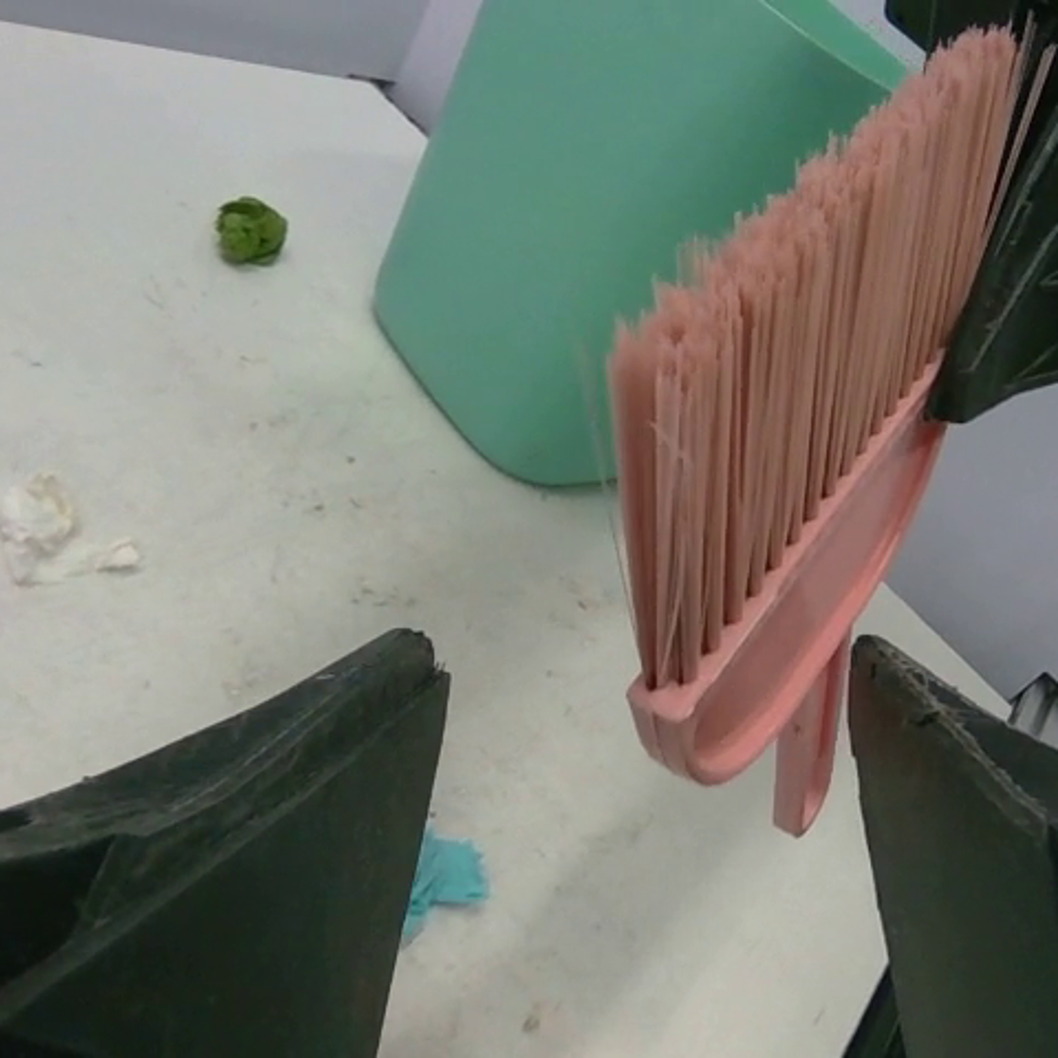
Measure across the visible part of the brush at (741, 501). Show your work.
Actual size ≈ 10.5 cm
Edges: (657, 758), (868, 115)
Size in pixels = √((868 - 657)² + (758 - 115)²) = 677 px
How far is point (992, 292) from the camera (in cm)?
20.0
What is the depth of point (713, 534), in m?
0.135
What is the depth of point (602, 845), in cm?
38.2
